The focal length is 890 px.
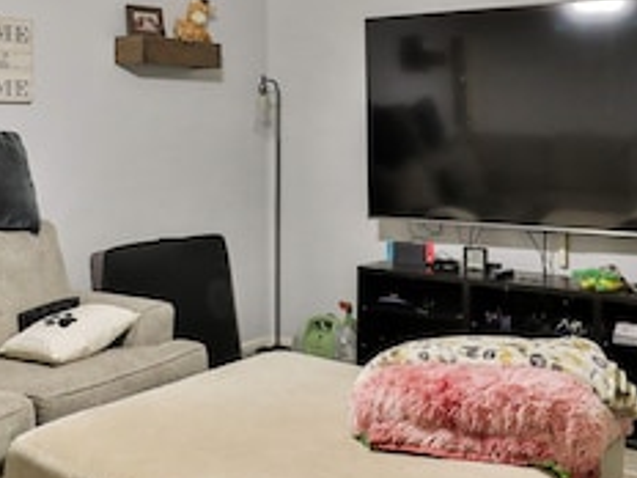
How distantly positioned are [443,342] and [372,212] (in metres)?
2.05

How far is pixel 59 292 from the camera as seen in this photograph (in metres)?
3.54

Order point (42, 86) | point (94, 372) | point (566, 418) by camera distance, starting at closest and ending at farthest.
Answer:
point (566, 418) < point (94, 372) < point (42, 86)

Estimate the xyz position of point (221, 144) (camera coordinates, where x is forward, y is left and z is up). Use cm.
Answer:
(488, 55, 53)

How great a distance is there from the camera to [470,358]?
259 cm

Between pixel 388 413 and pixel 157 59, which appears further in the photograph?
pixel 157 59

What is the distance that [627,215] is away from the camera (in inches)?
161

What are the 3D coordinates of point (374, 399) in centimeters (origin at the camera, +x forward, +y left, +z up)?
(242, -13, -41)

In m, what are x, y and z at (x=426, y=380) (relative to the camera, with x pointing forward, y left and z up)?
(2.40, -0.27, -0.35)

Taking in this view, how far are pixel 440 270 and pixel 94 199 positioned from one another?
1696 mm

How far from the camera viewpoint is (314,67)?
5.02 metres

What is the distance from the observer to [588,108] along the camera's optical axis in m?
4.08

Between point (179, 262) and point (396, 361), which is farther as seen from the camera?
point (179, 262)

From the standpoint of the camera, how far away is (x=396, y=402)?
2.38m

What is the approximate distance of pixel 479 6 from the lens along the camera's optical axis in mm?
4502

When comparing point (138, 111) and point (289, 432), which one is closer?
point (289, 432)

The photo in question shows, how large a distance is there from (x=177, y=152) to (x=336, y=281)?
3.90 ft

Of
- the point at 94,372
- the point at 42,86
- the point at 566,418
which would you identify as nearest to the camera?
the point at 566,418

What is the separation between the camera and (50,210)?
3.89m

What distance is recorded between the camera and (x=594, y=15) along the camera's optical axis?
13.1 feet

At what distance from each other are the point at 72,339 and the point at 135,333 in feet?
1.15

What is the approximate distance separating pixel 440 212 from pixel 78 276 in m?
1.80

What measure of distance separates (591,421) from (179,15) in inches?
121
